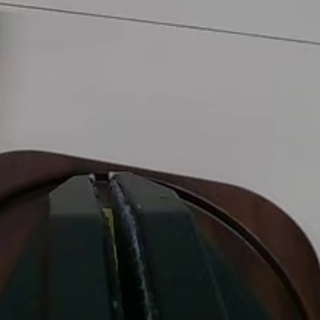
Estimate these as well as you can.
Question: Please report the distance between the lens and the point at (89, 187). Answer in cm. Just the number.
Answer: 9.4

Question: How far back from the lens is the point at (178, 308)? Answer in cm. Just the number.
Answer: 6.7

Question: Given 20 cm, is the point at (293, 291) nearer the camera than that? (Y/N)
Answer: Y.

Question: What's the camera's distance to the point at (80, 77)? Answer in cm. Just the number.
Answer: 18.9

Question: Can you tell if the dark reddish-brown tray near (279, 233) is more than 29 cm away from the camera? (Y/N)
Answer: N.

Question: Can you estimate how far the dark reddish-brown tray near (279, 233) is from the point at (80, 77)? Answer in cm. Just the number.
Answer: 8.2

